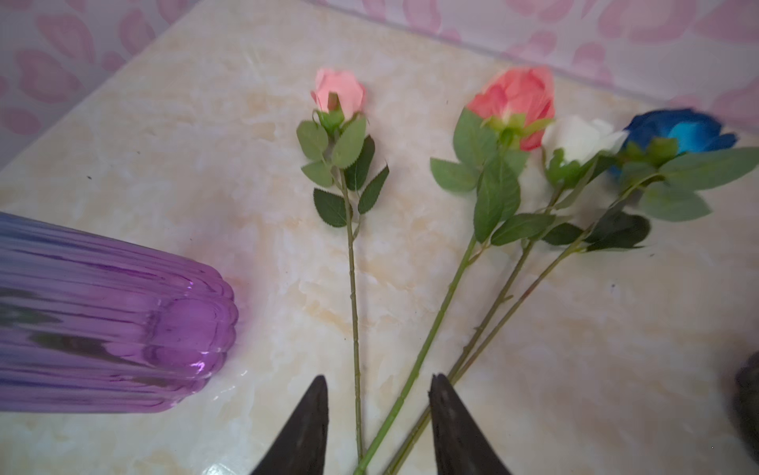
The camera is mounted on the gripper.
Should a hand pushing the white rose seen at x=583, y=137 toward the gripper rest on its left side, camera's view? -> no
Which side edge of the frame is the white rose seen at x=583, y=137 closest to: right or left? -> right
